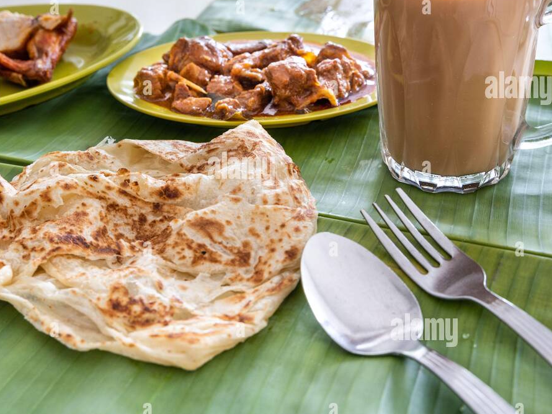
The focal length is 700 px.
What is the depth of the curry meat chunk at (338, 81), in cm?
46.1
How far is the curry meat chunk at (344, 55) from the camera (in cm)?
48.0
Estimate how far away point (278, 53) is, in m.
0.494
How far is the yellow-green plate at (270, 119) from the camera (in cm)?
48.3
